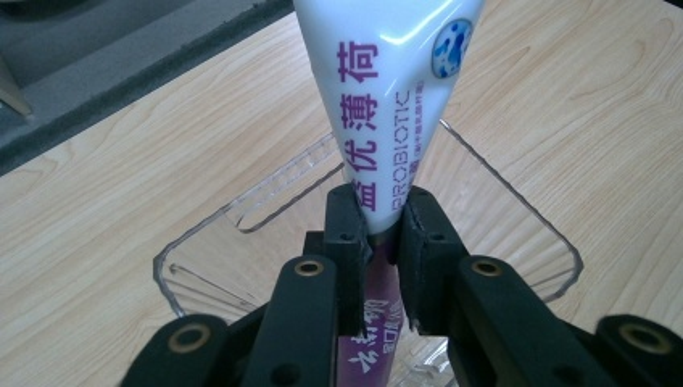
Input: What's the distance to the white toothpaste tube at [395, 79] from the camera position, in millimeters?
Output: 70
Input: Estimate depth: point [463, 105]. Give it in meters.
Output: 0.280
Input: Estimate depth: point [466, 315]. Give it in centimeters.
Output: 6.8
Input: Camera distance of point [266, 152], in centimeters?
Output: 26.7
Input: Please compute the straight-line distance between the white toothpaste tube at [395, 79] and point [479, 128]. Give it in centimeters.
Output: 22.2
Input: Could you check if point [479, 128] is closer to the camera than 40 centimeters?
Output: Yes
